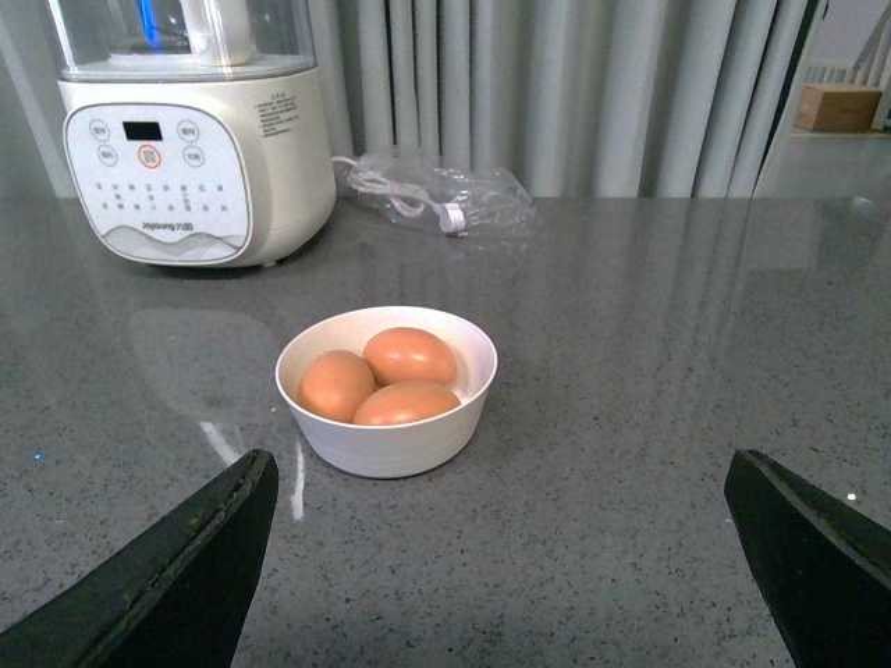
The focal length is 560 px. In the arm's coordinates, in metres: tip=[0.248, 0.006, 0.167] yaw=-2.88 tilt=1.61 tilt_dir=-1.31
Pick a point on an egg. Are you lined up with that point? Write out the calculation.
Egg: pixel (404, 402)
Where the gripper would land if it went straight down: below the image
Gap right in the image ≈ -0.031 m
Gap up in the image ≈ 0.146 m
Image right, in the arm's axes = (cos(yaw), sin(yaw)) = (cos(-2.88), sin(-2.88)) = (-0.966, -0.259)
Image up, in the arm's axes = (-sin(yaw), cos(yaw)) = (0.259, -0.966)
Move = gap right × image right + gap up × image up = -0.031 × (-0.966, -0.259) + 0.146 × (0.259, -0.966) = (0.068, -0.133) m
Target = tip + move = (0.248, 0.006) + (0.068, -0.133) = (0.316, -0.127) m
Distance to move = √(0.068² + (-0.133)²) = 0.149 m
Lined up (within 0.02 m)? 0.149 ≥ 0.02, so no
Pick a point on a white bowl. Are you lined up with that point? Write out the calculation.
White bowl: pixel (400, 451)
Where the gripper would land if it went straight down: below the image
Gap right in the image ≈ -0.033 m
Gap up in the image ≈ 0.129 m
Image right, in the arm's axes = (cos(yaw), sin(yaw)) = (cos(-2.88), sin(-2.88)) = (-0.966, -0.259)
Image up, in the arm's axes = (-sin(yaw), cos(yaw)) = (0.259, -0.966)
Move = gap right × image right + gap up × image up = -0.033 × (-0.966, -0.259) + 0.129 × (0.259, -0.966) = (0.065, -0.116) m
Target = tip + move = (0.248, 0.006) + (0.065, -0.116) = (0.313, -0.110) m
Distance to move = √(0.065² + (-0.116)²) = 0.133 m
Lined up (within 0.02 m)? 0.133 ≥ 0.02, so no
